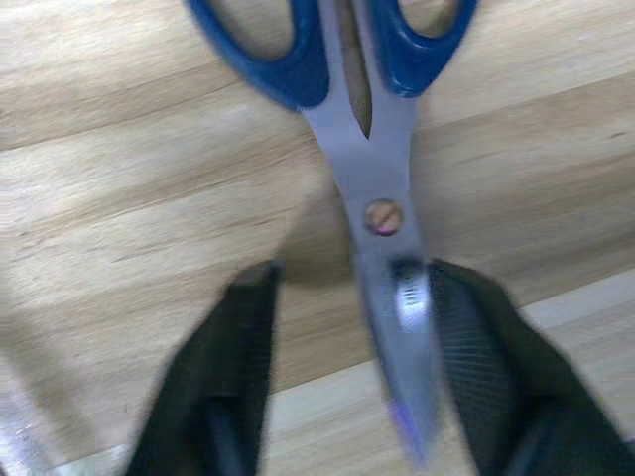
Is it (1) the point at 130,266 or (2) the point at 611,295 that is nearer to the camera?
(1) the point at 130,266

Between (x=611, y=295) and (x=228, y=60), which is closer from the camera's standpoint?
(x=228, y=60)

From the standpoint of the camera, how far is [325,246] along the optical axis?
104mm

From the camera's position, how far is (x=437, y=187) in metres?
0.105

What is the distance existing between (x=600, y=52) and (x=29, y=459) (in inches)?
7.59

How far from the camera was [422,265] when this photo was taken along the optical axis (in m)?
0.102

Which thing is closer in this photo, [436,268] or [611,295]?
[436,268]

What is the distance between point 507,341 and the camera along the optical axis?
0.069 meters

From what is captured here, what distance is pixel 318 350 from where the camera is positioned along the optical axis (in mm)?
110

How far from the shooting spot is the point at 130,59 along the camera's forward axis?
8.9 cm

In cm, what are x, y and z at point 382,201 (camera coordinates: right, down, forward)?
(1.6, -1.0, 9.8)

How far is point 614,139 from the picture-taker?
111mm

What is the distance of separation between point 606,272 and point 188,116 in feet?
0.432

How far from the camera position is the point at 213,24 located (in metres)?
0.085

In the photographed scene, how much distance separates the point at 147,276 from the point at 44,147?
1.52 inches

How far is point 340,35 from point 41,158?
0.249 ft

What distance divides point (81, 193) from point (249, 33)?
0.056 m

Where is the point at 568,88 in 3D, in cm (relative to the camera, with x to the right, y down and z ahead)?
(6.9, -4.2, 10.6)

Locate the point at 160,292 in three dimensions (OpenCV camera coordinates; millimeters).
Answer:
(-41, 14, 102)

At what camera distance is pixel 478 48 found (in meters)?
0.100

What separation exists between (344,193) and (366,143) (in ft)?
0.044
